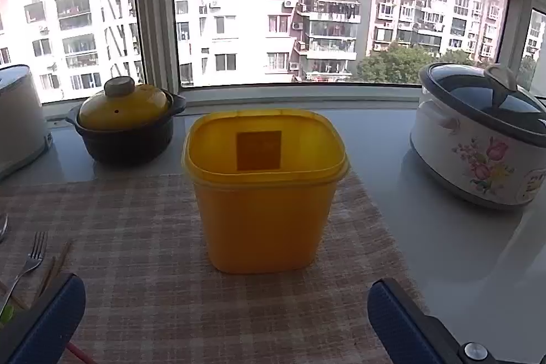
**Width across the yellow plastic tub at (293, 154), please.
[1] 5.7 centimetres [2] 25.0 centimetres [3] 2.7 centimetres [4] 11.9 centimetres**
4

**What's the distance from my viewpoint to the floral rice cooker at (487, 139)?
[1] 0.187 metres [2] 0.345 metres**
2

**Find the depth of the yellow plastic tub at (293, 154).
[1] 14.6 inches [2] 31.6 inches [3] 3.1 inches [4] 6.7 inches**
1

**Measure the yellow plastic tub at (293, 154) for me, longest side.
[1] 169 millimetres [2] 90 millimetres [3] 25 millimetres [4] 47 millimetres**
1

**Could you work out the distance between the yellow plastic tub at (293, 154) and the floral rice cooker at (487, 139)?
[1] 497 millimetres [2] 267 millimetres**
2

